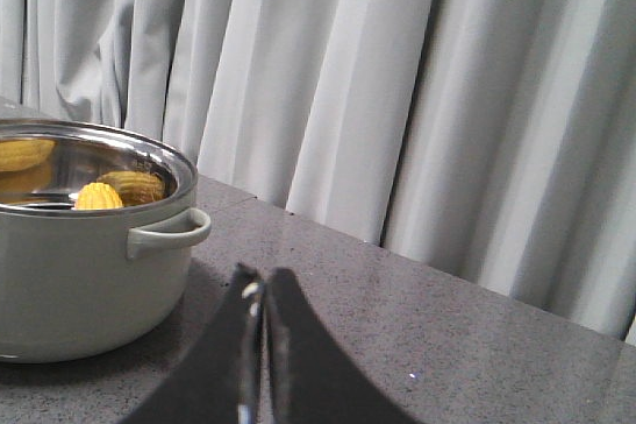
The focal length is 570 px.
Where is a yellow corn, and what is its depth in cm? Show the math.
Position in the image: (94, 196)
Opposite edges: (78, 195), (118, 195)
Apparent size = 118 - 78 = 40 px
Actual size: about 3.7 cm
Distance from the camera = focal length * actual size / apparent size = 570 * 3.7 / 40 = 52.7 cm
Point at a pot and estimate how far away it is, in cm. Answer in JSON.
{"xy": [12, 275], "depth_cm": 39.1}
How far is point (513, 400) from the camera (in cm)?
50.9
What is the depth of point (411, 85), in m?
0.750
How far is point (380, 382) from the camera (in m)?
0.500
